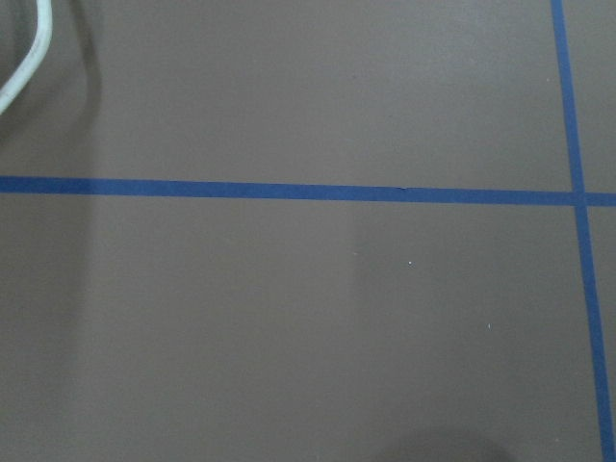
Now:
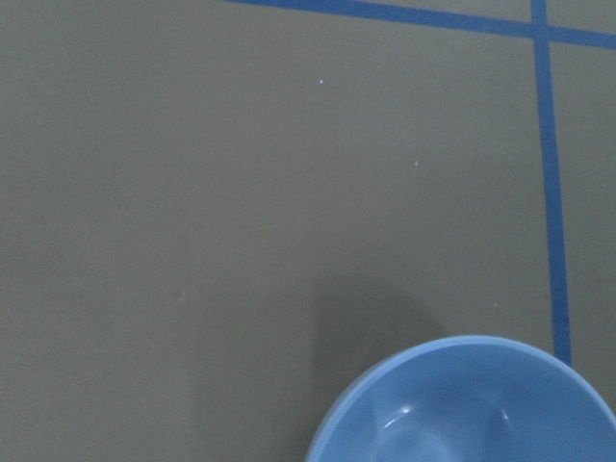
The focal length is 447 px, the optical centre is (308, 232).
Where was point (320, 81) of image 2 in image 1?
[411, 261]
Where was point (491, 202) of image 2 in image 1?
[550, 350]
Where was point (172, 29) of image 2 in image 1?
[293, 229]
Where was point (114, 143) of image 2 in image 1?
[256, 332]
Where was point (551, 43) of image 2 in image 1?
[588, 208]
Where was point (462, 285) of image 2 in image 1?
[532, 423]
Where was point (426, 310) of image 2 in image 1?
[507, 447]
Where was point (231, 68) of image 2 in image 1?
[341, 258]
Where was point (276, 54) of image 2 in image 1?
[375, 242]
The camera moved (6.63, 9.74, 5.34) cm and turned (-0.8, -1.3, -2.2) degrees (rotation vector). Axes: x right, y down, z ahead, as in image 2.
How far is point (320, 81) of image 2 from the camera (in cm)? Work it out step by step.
In image 1: (411, 261)
Lens distortion: small
Without the rotation = (411, 261) rotated by (0.8, 1.3, 2.2) degrees = (421, 259)
Parallax in y = 259 - 81 = 178 px
Pixels from centre = 259 - 232 = 27 px
Depth = (focal length · move down - pixels from centre · move ahead) / parallax = (447 · 9.74 - 27 · 5.34) / 178 = (4353.78 - 144.18) / 178 = 4209.6 / 178 = 23.6 cm
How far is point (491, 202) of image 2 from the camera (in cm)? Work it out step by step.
In image 1: (550, 350)
Lens distortion: small
Without the rotation = (550, 350) rotated by (0.8, 1.3, 2.2) degrees = (558, 354)
Parallax in y = 354 - 202 = 152 px
Pixels from centre = 354 - 232 = 122 px
Depth = (focal length · move down - pixels from centre · move ahead) / parallax = (447 · 9.74 - 122 · 5.34) / 152 = (4353.78 - 651.48) / 152 = 3702.3 / 152 = 24.4 cm
